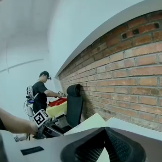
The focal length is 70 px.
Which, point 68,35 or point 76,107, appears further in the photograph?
point 76,107

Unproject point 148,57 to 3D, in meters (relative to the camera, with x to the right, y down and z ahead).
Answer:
(0.327, -0.142, 0.244)

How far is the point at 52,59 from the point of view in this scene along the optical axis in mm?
1944

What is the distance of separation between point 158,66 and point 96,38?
45.3cm

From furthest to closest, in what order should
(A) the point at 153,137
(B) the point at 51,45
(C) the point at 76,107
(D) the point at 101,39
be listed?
1. (B) the point at 51,45
2. (C) the point at 76,107
3. (D) the point at 101,39
4. (A) the point at 153,137

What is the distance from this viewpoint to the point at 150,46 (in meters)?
0.222

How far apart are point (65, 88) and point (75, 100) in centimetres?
99.3

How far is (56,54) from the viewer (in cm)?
134.3

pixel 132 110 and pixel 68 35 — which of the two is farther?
pixel 68 35

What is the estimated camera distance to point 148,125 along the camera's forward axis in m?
0.253

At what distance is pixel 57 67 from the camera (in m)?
1.451

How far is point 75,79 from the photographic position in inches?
45.56

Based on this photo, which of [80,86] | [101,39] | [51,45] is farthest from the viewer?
[51,45]

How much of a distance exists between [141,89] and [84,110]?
104.4cm

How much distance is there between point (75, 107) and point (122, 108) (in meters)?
0.661

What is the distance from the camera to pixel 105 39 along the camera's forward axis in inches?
19.16

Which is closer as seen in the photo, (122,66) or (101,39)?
(122,66)

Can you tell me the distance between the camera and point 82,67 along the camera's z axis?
34.11 inches

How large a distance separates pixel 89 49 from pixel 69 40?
22.9 cm

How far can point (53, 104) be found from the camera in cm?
160.6

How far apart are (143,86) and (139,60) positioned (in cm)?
15.0

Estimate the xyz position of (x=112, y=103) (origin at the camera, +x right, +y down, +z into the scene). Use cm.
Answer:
(26.5, 19.5, 53.7)

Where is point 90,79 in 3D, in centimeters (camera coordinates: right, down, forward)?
(10.3, -2.1, 76.4)
